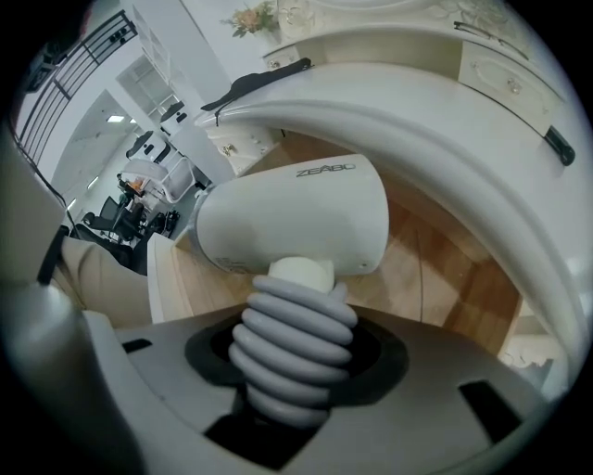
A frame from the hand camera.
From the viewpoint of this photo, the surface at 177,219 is 148.1 centimetres away.
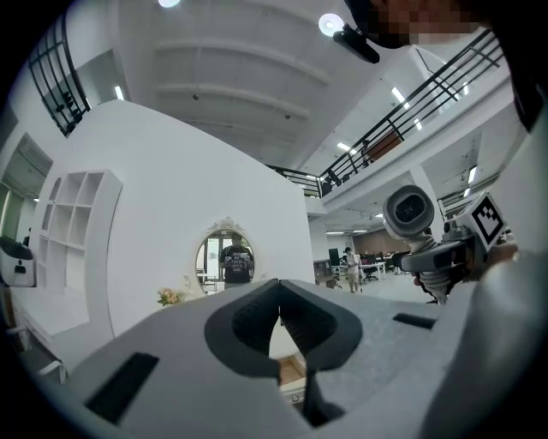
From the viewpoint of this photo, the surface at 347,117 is 376.2 centimetres away.
